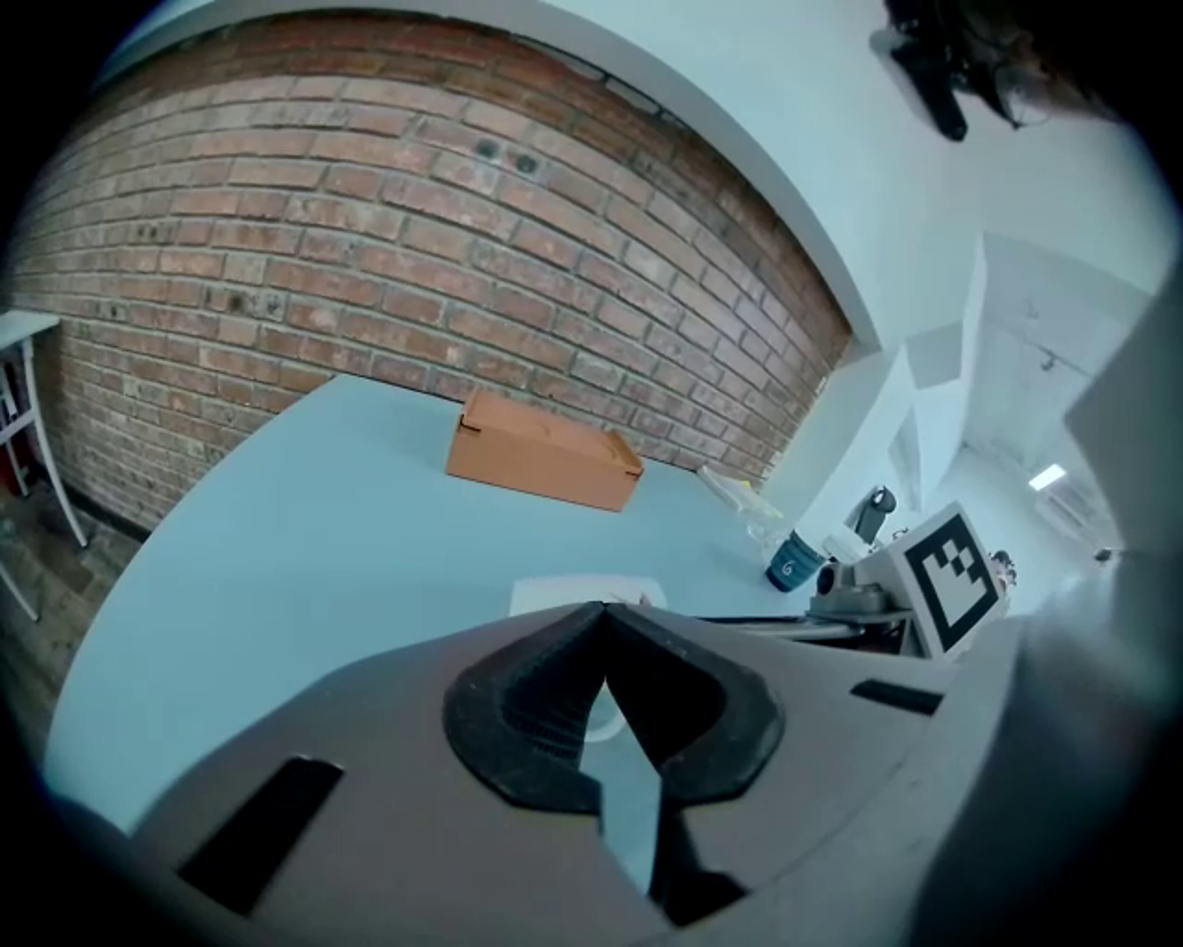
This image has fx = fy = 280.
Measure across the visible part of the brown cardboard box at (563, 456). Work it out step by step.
Physical span ≈ 23.2 cm
Edge pixels: (457, 430), (640, 476)
Span in the image = sqrt((640 - 457)^2 + (476 - 430)^2) = 189 px
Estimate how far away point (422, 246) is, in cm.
32.7
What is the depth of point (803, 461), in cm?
81.5
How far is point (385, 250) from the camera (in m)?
0.308
